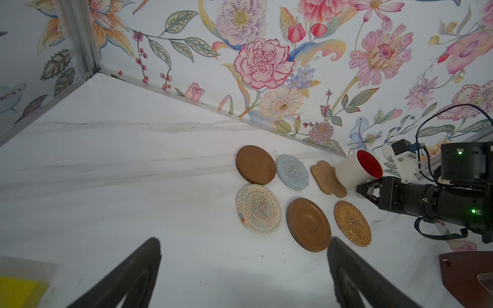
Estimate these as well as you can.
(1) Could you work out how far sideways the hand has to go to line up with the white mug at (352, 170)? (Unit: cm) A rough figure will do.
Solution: Measured sideways from the fingers, the position of the white mug at (352, 170) is 28 cm to the right.
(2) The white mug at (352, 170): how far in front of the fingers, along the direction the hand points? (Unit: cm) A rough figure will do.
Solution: The remaining forward travel before the fingers are even with the white mug at (352, 170) is 31 cm.
